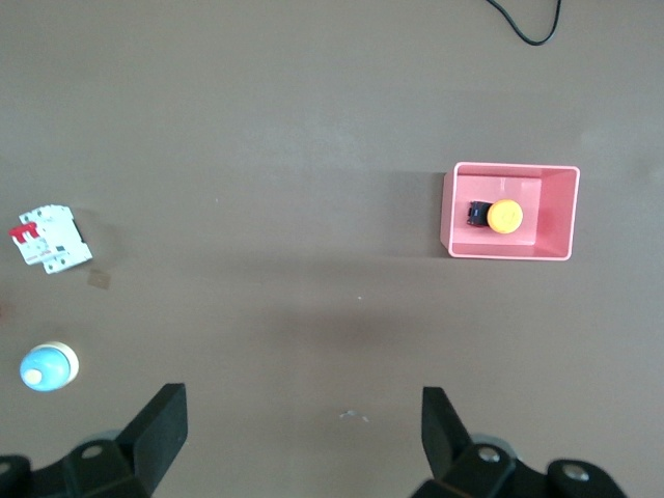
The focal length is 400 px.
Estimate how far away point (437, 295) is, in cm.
54.4
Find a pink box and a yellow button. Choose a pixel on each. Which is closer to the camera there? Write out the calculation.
Pink box: pixel (545, 191), depth ≈ 51.3 cm
Yellow button: pixel (505, 213), depth ≈ 44.8 cm
Compare the depths: 44.8 < 51.3
Closer: yellow button
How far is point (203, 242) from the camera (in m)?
0.54
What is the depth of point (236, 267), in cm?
54.0
